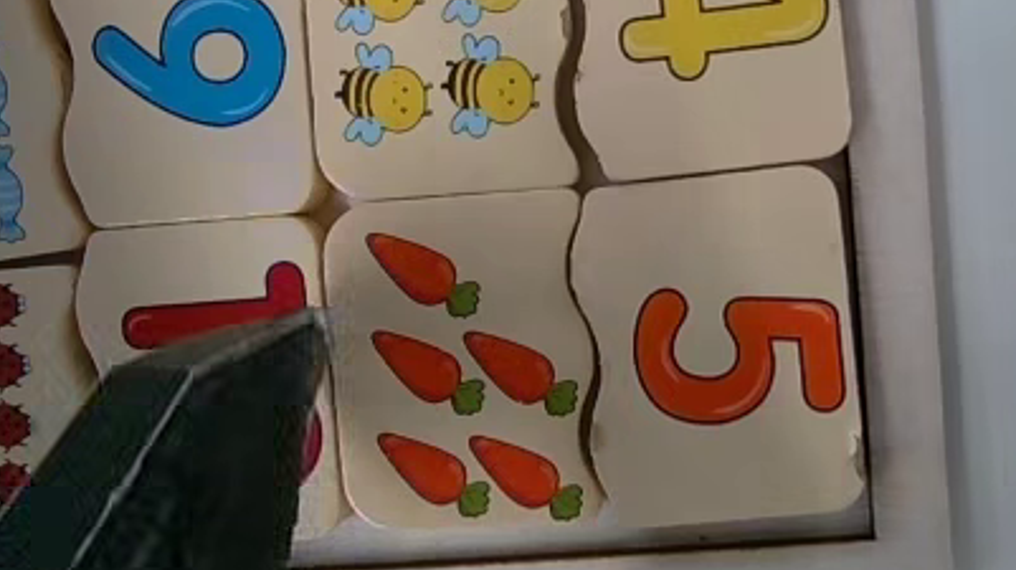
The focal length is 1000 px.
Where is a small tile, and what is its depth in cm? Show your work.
Position in the image: (713, 295)
Edge pixels: (700, 178), (737, 520)
Span in the image = sqrt((737 - 700)^2 + (520 - 178)^2) = 344 px
Physical span ≈ 3.7 cm
Depth = focal length * physical span / span in the image = 1000 * 3.7 / 344 = 10.8 cm
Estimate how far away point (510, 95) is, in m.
0.105
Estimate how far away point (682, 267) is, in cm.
10.6
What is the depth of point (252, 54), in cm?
10.6
